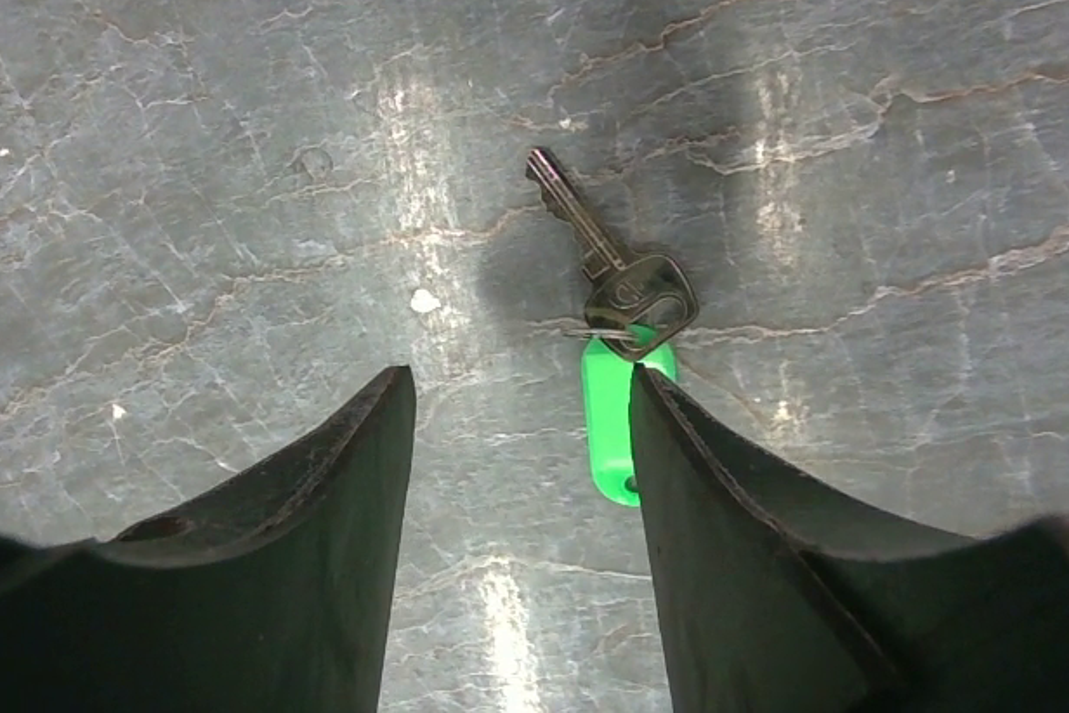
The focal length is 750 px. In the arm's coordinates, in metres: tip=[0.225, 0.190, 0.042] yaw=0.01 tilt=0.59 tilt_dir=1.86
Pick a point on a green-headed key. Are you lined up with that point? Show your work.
Green-headed key: pixel (609, 427)
Where the gripper would land: (546, 330)
Gap right in the image ≈ 0.016 m
Gap up in the image ≈ -0.023 m
Image right, in the arm's axes = (cos(yaw), sin(yaw)) = (cos(0.01), sin(0.01)) = (1.000, 0.010)
Image up, in the arm's axes = (-sin(yaw), cos(yaw)) = (-0.010, 1.000)
Move = gap right · image right + gap up · image up = 0.016 · (1.000, 0.010) + (-0.023) · (-0.010, 1.000) = (0.016, -0.023) m
New position = tip + move = (0.225, 0.190) + (0.016, -0.023) = (0.241, 0.167) m
Length of the move = √(0.016² + (-0.023)²) = 0.028 m
Lined up (within 0.02 m)? 0.028 ≥ 0.02, so no
